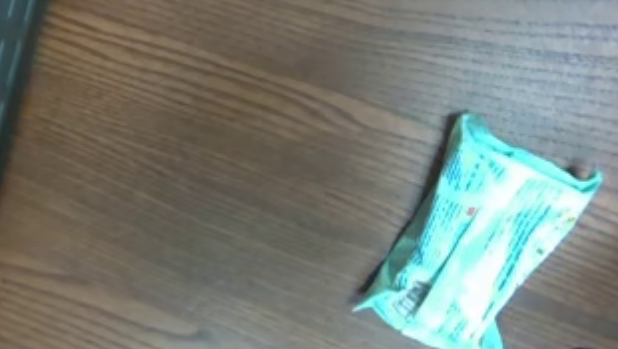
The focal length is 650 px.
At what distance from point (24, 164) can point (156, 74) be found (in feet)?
0.350

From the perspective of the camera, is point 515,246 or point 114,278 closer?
point 515,246

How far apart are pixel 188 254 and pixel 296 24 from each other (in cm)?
15.2

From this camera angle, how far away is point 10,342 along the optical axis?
41.3 cm

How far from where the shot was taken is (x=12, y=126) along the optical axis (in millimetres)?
392

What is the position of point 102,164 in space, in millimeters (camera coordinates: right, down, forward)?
(-129, -6, 392)

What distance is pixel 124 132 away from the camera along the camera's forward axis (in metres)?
0.388

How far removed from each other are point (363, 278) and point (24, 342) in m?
0.228

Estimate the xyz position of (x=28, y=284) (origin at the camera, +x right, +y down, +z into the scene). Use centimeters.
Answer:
(-18.5, 7.3, 40.7)

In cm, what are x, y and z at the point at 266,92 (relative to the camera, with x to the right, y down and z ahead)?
(-2.6, -4.8, 37.8)

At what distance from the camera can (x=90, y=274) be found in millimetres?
402

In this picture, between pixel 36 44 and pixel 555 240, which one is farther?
pixel 36 44

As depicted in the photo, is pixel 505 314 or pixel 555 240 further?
pixel 505 314

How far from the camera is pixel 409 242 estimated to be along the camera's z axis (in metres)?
0.377

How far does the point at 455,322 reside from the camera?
371 millimetres

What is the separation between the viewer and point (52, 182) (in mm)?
396

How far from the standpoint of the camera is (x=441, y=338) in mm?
375

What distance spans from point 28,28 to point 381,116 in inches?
8.40

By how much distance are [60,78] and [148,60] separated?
0.195 ft

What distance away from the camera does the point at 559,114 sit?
1.210 feet
